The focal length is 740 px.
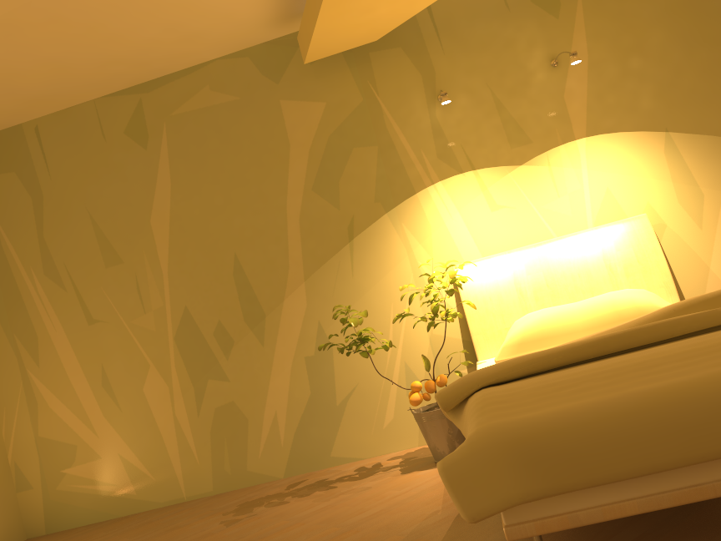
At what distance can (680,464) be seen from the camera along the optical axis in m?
1.58

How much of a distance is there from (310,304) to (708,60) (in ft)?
8.02

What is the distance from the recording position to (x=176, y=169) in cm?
425

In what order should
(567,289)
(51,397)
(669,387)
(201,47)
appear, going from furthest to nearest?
(51,397) > (201,47) > (567,289) > (669,387)

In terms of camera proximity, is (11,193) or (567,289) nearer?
(567,289)

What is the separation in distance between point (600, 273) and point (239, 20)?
2256 millimetres

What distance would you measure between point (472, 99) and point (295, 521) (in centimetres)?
235

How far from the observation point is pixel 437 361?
13.1ft

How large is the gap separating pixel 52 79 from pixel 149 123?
0.57 m

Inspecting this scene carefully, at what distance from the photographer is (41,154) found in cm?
438

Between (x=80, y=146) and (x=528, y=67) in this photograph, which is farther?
(x=80, y=146)

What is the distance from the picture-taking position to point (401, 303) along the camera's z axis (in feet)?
13.3

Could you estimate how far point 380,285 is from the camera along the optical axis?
4.06m

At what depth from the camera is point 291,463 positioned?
4106mm

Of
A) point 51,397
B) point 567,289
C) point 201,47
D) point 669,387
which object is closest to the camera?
point 669,387

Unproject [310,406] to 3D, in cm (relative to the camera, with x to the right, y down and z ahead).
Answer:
(-28, 75, 410)

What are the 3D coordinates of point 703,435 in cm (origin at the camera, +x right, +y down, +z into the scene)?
(72, 35, 158)

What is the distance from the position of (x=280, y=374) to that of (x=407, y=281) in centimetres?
88

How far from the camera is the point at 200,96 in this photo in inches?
167

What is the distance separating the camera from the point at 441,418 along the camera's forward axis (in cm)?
341

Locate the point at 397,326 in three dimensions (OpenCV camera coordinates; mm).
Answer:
(202, 308, 4042)

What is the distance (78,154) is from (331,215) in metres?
1.57

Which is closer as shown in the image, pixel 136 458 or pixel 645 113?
pixel 645 113
